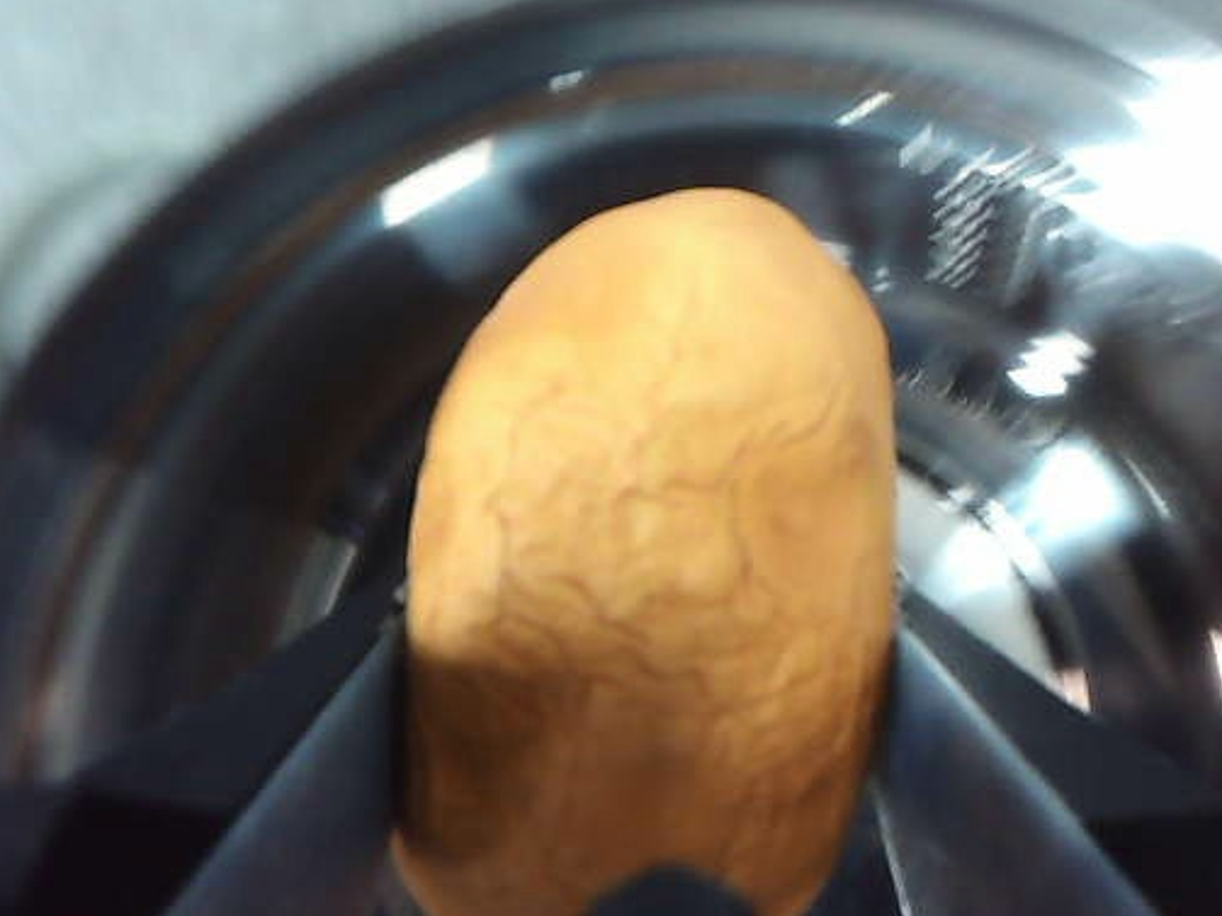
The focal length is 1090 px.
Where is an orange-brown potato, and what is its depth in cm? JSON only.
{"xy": [654, 526], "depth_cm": 9.3}
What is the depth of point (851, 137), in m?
0.182
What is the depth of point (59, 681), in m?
0.172
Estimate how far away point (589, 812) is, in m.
0.094
